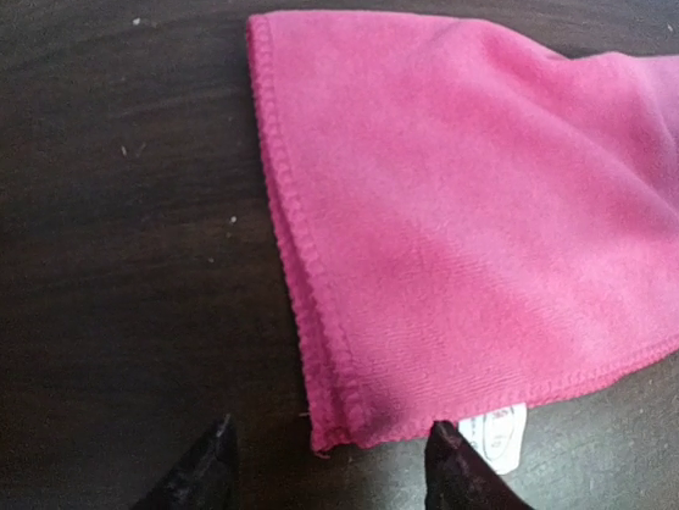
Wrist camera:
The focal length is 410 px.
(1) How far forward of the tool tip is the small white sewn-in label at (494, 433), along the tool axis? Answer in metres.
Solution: Looks like 0.015 m.
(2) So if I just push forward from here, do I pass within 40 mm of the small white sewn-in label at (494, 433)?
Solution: No.
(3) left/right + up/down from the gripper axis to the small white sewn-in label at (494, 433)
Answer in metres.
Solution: Move 0.053 m to the right and 0.021 m down.
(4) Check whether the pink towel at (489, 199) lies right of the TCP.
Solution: Yes.
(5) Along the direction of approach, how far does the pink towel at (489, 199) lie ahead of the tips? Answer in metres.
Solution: Estimated 0.057 m.
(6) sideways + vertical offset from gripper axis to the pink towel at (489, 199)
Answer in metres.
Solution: To center the pink towel at (489, 199) on the tool axis, the gripper moves 0.051 m to the right and 0.044 m up.
